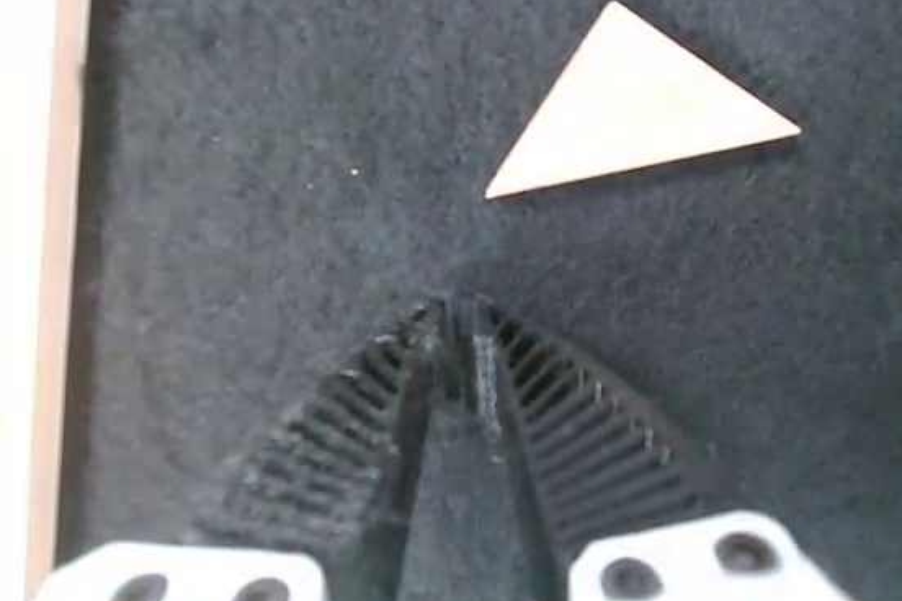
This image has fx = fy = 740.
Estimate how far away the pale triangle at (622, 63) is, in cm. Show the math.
Actual size ≈ 2.6 cm
Opposite edges: (610, 3), (643, 167)
Apparent size = √((643 − 610)² + (167 − 3)²) = 167 px
Distance = focal length × actual size ÷ apparent size = 740 × 2.6 ÷ 167 = 11.5 cm
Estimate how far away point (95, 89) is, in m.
0.119
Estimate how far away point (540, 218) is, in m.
0.122
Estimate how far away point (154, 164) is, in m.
0.121
